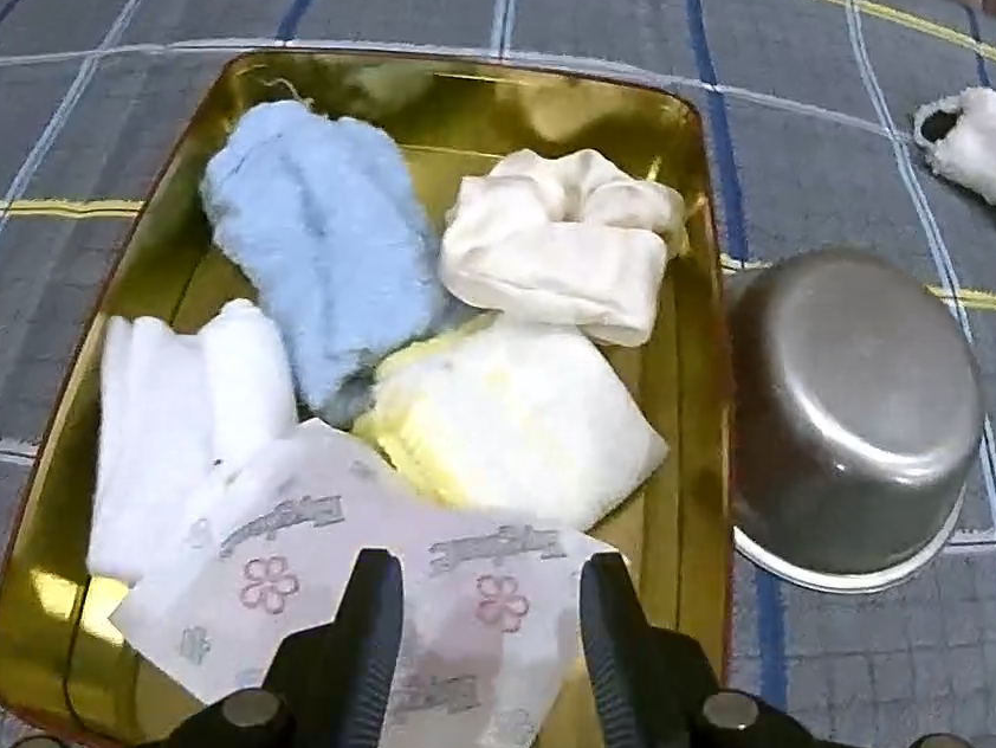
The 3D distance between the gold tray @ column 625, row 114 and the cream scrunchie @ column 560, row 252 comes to 8.5 centimetres.
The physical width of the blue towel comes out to 6.1 centimetres.
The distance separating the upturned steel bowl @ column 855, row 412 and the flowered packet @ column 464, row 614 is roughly 12.7 centimetres.
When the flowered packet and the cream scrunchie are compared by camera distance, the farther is the cream scrunchie.
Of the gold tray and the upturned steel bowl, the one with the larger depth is the gold tray.
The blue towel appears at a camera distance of 22.2 centimetres.
